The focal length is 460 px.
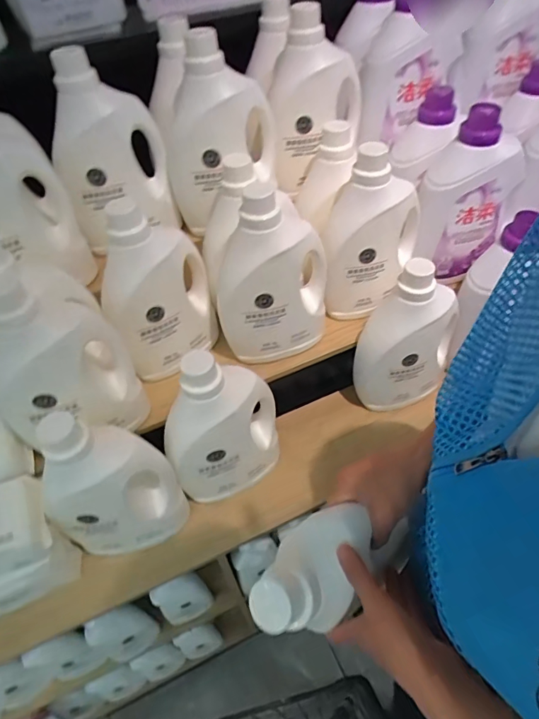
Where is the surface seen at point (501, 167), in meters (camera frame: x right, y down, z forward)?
(0.418, -0.346, 0.822)

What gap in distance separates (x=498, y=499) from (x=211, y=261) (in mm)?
650

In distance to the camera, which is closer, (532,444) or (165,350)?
(532,444)

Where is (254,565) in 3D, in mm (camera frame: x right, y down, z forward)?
(-28, 392, 871)

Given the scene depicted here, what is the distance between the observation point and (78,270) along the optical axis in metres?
0.776

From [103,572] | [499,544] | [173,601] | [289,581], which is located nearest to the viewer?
[499,544]

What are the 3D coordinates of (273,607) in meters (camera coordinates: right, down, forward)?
(0.004, 0.234, 0.430)

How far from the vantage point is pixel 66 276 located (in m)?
0.727

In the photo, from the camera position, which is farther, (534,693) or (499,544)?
(499,544)

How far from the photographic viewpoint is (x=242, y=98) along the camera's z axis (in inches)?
31.03

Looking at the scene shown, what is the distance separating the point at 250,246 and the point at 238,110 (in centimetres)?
26.9

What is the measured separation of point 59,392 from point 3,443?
0.145 meters

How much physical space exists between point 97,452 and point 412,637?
0.421 metres

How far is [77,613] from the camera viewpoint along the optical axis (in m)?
0.718

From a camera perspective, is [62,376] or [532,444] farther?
[62,376]

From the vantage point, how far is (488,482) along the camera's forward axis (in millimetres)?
312

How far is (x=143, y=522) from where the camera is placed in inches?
27.96

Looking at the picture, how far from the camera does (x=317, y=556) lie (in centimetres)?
48.4

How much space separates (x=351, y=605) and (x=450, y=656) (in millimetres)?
107

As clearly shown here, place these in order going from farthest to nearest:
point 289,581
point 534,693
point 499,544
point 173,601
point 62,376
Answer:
point 173,601
point 62,376
point 289,581
point 499,544
point 534,693

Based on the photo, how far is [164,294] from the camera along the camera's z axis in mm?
741

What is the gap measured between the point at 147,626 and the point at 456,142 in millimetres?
1094

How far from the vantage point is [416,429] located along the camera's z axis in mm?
894
